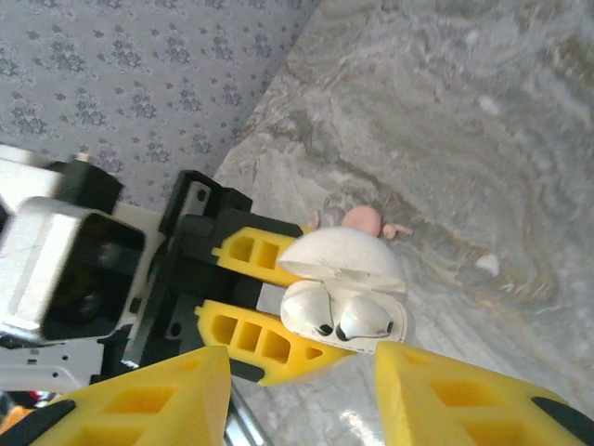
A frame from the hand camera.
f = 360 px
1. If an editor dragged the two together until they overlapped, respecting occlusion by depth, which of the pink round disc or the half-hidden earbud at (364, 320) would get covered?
the pink round disc
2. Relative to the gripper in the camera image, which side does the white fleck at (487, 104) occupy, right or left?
right
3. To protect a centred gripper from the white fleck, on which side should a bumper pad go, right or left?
right
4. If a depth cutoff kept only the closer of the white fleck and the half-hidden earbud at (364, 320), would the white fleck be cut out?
yes
